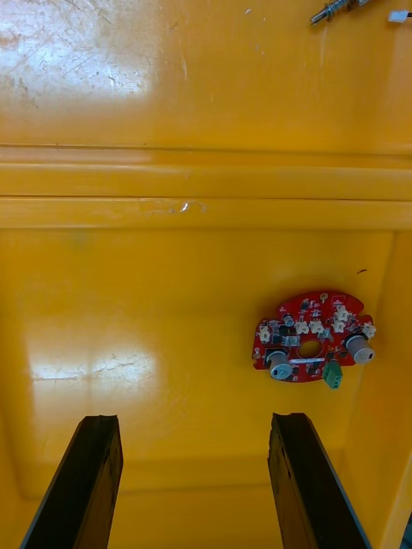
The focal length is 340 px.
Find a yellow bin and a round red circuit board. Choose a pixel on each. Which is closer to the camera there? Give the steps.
Yellow bin: pixel (148, 197), depth ≈ 15.7 cm
Round red circuit board: pixel (328, 319), depth ≈ 24.7 cm
Compare the depths: 15.7 < 24.7
Closer: yellow bin
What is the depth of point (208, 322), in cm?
25.4
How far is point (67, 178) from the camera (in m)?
0.15
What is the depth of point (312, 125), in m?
0.21
